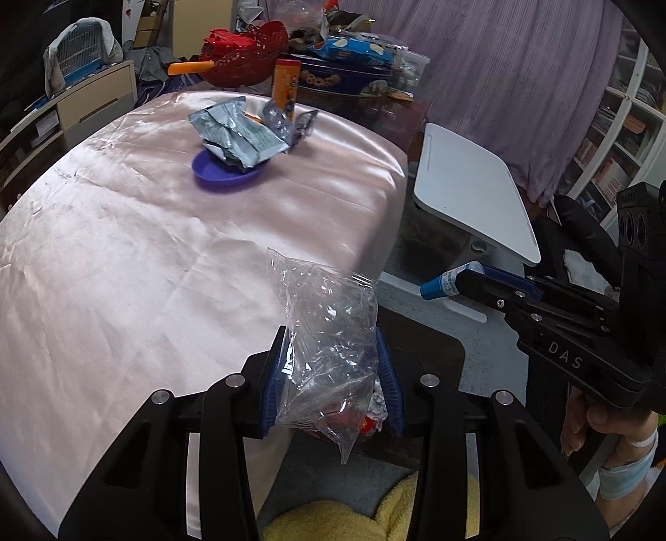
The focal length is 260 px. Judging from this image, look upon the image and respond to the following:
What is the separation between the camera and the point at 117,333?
0.11 meters

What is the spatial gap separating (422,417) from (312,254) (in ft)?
0.43

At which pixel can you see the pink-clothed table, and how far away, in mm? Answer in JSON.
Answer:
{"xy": [125, 250], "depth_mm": 150}

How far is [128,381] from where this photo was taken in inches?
3.95

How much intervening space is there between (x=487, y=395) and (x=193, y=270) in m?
0.67

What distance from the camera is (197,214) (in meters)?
0.18

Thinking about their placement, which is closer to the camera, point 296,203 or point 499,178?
point 296,203

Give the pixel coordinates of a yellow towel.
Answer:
(333, 520)

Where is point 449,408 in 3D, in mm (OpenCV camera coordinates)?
(34, 41, 62)

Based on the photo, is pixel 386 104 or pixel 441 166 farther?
pixel 441 166

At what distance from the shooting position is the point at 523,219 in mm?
524

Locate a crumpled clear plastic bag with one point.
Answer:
[329, 333]

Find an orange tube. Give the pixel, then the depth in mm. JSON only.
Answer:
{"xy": [285, 83], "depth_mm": 221}

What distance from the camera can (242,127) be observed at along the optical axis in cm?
20.7

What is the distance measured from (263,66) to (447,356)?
599mm

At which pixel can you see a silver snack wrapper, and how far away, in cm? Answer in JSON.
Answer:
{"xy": [237, 137], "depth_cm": 20.4}

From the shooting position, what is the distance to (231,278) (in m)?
0.15

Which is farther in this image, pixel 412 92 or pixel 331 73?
pixel 412 92

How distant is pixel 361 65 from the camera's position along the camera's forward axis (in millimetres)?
395

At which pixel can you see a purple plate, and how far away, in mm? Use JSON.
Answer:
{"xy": [225, 175], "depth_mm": 210}

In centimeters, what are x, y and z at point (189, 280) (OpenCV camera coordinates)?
(-9.3, 0.8, 14.7)

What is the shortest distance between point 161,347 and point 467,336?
0.67 meters

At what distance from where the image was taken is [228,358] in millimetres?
124
